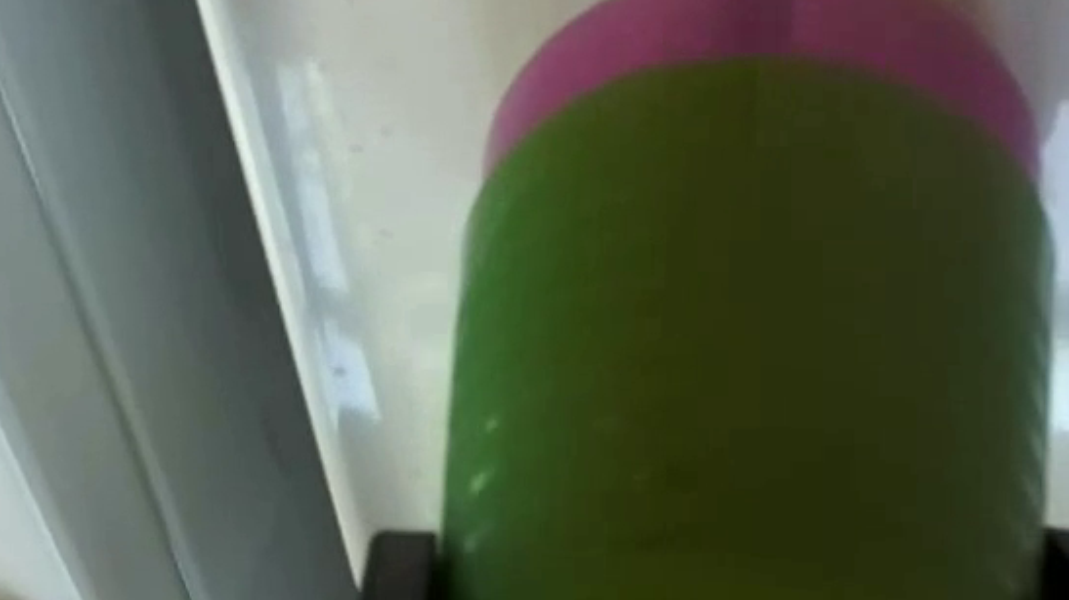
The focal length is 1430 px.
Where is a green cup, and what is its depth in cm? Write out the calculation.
Location: (747, 407)
Endpoints: (449, 425), (1043, 456)
Apparent size = sqrt((1043 - 449)^2 + (456 - 425)^2) = 595 px
Actual size ≈ 6.4 cm
Distance = focal length * actual size / apparent size = 1430 * 6.4 / 595 = 15.4 cm
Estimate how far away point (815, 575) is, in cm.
13.5
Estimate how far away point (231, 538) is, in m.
0.411
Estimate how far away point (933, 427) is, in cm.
14.4
